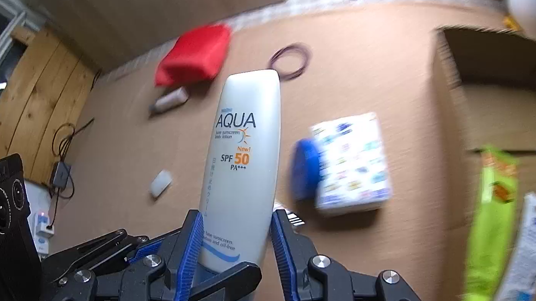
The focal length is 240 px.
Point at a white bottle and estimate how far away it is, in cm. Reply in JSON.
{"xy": [239, 183], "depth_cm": 11.0}
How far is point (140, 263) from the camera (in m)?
0.072
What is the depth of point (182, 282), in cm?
7.0
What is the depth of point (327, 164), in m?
0.172
